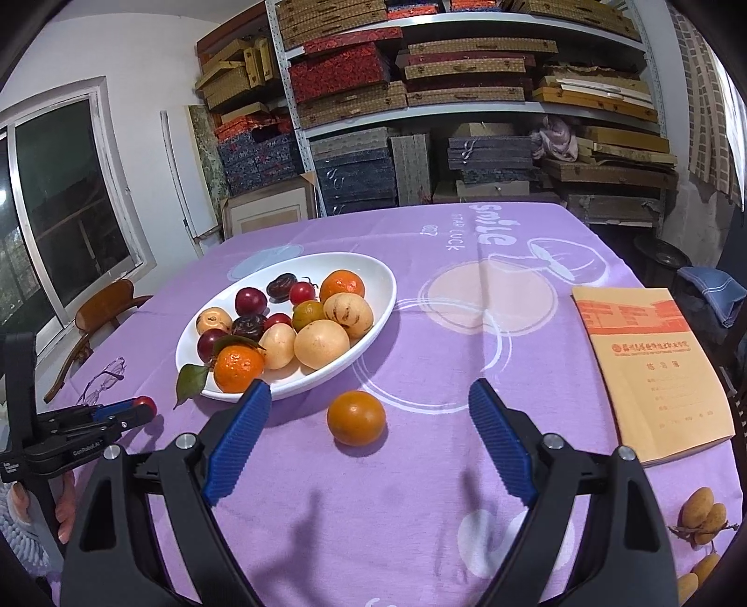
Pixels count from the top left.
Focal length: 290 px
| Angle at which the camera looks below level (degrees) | 32 deg |
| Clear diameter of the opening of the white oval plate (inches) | 10 in |
